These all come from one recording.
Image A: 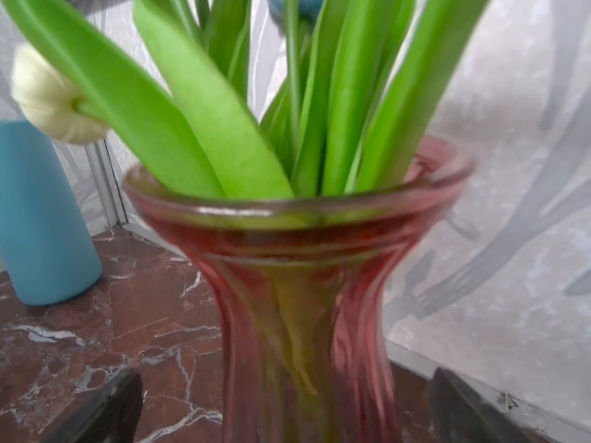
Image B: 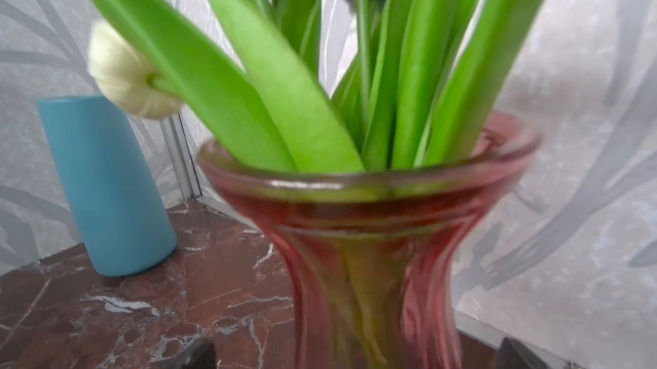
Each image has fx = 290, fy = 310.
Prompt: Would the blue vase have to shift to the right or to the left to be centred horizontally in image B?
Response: right

